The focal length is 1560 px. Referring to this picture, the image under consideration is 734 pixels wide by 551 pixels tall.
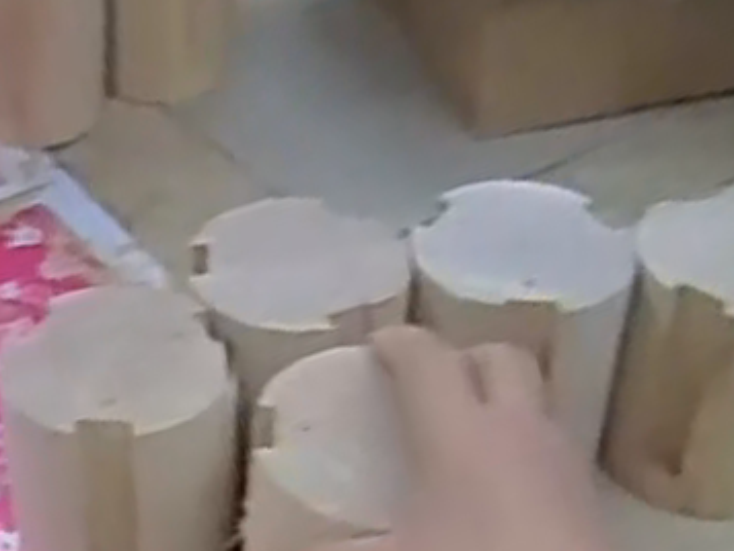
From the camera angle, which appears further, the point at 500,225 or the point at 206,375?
the point at 500,225

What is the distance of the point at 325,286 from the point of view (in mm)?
546

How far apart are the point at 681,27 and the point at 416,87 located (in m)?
0.131

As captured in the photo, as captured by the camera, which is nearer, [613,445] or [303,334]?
[303,334]

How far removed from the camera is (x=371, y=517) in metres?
0.456

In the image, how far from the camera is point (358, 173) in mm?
765

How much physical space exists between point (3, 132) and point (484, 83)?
0.779ft

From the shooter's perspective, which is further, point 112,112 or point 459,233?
point 112,112

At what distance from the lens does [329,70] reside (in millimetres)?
832

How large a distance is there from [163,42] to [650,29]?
23.8 centimetres

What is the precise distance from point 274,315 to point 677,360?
0.145 meters

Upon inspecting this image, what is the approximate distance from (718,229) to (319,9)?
0.369 m

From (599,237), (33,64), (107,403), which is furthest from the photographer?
(33,64)

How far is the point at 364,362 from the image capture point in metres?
0.494

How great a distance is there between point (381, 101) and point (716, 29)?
0.536ft

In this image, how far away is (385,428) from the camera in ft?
1.541

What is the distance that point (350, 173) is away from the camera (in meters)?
0.766

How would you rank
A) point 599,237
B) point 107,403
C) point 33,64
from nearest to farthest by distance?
point 107,403 < point 599,237 < point 33,64

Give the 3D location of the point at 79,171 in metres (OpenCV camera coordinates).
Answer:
(-0.142, -0.052, 0.767)

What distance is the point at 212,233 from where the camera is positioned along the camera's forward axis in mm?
565

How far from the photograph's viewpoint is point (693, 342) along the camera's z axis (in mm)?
559

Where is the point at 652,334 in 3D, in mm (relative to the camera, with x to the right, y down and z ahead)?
(100, 21, 567)

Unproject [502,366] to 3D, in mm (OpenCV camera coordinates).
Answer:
(41, 28, 486)
